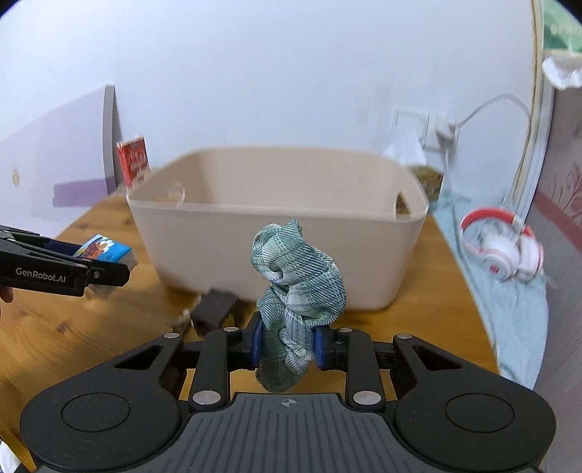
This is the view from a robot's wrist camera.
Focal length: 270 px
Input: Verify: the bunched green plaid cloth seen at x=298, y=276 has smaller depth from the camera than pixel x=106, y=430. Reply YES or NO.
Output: NO
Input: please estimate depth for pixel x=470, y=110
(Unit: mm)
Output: about 467 millimeters
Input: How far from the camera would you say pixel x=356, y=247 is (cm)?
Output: about 20.6 centimeters
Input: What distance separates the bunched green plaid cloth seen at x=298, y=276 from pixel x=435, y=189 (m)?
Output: about 0.482 meters
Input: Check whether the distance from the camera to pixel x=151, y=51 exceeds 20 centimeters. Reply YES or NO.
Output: YES
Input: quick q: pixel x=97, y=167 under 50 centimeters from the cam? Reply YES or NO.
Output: NO
